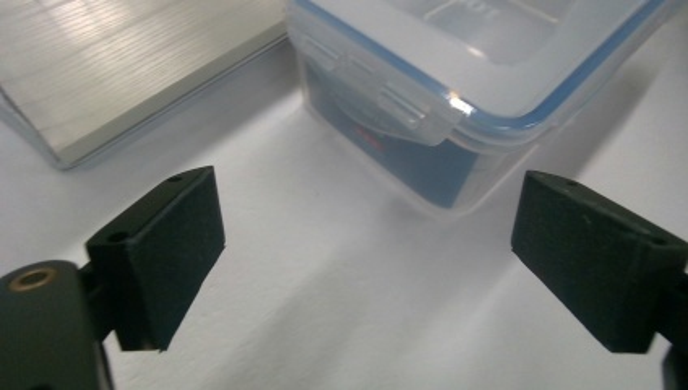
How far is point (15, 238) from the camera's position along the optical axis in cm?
15.8

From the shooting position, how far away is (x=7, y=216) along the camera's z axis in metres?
0.16

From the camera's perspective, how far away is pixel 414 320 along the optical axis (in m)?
0.14

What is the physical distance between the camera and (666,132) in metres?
0.20

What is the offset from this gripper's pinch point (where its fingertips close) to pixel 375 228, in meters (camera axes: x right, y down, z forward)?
(0.005, 0.013, 0.053)

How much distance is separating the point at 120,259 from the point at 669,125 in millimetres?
273

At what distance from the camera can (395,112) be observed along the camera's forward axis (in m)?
0.13

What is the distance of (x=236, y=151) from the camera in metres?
0.19

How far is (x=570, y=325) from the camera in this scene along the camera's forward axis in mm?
143

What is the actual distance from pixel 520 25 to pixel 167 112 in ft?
0.80

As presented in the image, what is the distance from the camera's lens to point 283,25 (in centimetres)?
22.3

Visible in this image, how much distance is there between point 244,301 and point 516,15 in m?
0.27

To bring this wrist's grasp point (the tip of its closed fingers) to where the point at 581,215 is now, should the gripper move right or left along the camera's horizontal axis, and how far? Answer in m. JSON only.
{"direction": "right", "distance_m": 0.043}

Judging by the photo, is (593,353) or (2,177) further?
(2,177)

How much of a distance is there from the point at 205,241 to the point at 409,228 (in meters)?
0.10

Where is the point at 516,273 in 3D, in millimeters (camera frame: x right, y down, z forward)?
(76, 34, 154)

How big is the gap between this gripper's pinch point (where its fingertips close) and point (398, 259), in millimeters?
54

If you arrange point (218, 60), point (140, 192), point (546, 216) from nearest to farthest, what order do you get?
point (546, 216) < point (140, 192) < point (218, 60)

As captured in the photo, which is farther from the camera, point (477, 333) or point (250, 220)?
point (250, 220)

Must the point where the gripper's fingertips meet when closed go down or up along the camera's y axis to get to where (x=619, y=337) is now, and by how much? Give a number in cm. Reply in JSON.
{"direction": "down", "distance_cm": 2.7}

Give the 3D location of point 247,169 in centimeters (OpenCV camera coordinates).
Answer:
(-4.9, -1.3, 18.0)

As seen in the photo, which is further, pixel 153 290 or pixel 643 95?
pixel 643 95

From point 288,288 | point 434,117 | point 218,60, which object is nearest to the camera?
point 434,117

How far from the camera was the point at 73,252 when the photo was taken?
15.5 cm

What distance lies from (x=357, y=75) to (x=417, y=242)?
7.8cm

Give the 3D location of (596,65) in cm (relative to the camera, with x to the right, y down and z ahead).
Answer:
(9.3, -4.8, 12.8)

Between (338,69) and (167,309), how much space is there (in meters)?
0.11
